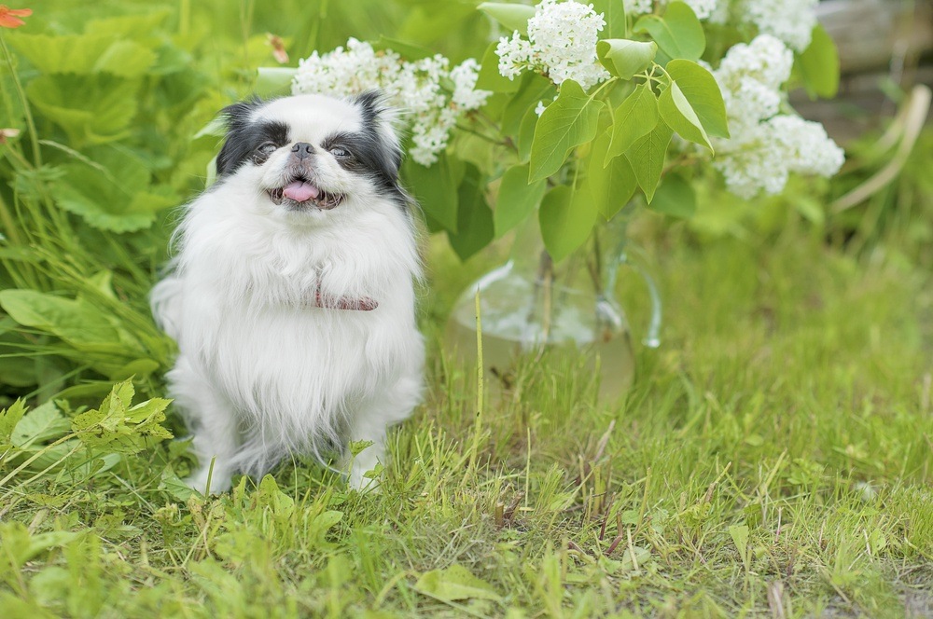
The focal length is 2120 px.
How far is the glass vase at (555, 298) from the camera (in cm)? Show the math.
Endpoints: (451, 313), (661, 313)
Real size ≈ 18.7 cm
Size in pixels = 661 - 451 = 210 px
Distance from the camera = focal length * real size / size in pixels = 2120 * 18.7 / 210 = 188.8 cm
